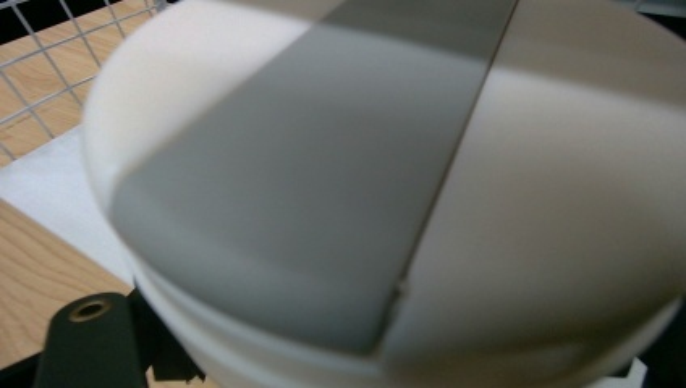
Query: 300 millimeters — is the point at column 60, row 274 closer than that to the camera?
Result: yes
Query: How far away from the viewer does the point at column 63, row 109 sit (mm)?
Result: 277 millimeters
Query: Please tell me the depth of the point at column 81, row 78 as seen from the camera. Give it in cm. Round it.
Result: 31 centimeters
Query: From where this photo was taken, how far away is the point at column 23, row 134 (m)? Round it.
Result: 0.25 meters
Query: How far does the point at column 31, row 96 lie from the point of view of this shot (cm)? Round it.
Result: 29 centimeters
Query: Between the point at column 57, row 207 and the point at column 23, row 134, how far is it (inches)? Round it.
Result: 5 inches
